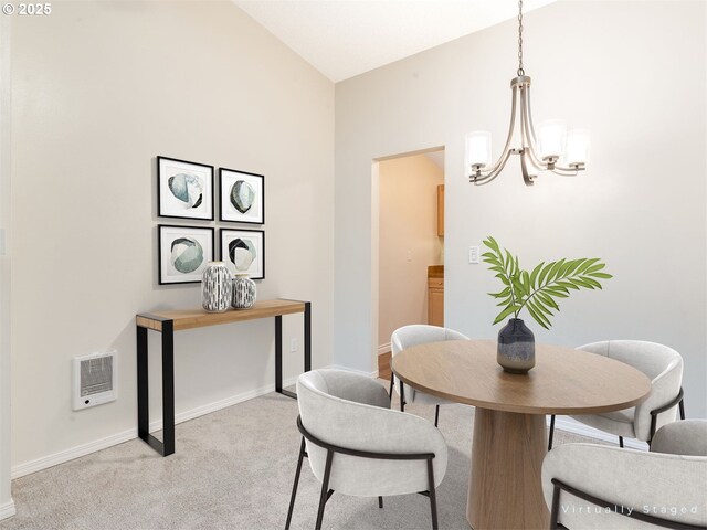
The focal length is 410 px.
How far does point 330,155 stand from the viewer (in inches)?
154

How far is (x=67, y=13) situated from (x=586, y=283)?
2.91 meters

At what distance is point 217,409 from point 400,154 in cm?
248

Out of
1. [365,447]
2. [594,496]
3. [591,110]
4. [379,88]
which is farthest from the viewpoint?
[379,88]

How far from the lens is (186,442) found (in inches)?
96.9

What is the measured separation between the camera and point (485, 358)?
179cm

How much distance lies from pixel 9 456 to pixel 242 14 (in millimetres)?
3113

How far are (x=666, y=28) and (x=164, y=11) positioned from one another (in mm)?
3031

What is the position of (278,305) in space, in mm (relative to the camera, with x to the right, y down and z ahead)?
(-537, 291, 2953)

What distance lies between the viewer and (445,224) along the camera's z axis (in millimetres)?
3213

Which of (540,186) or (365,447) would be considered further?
(540,186)

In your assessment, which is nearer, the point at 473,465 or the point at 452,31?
the point at 473,465

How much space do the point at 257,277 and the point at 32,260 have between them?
1.44 metres

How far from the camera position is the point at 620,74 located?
2461 mm

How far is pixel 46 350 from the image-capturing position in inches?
86.1

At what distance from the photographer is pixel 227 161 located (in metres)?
3.03

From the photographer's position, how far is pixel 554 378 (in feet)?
4.91

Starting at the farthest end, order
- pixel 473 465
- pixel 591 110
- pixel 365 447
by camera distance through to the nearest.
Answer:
pixel 591 110
pixel 473 465
pixel 365 447

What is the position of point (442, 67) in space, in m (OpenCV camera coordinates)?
(0.70, -1.54, 3.21)

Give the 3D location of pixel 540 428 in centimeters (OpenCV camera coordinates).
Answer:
(73, 64, 159)

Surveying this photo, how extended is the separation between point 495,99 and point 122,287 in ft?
9.16

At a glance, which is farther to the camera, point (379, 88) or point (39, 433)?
point (379, 88)

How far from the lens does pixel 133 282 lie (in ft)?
8.30
